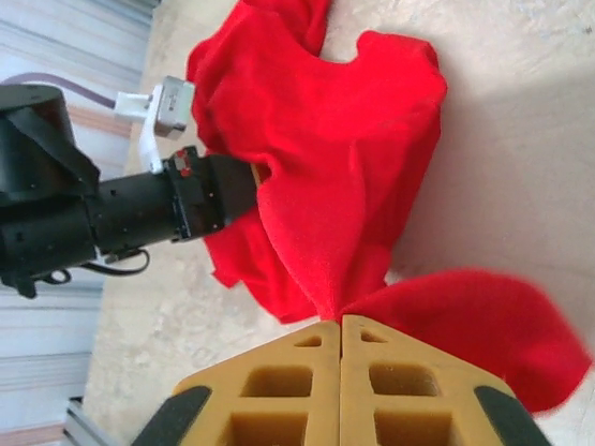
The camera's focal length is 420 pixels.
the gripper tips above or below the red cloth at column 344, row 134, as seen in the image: below
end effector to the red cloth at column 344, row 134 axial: 234 mm
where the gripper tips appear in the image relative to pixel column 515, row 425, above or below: above
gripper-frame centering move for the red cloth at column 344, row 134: left 1 mm / down 36 mm
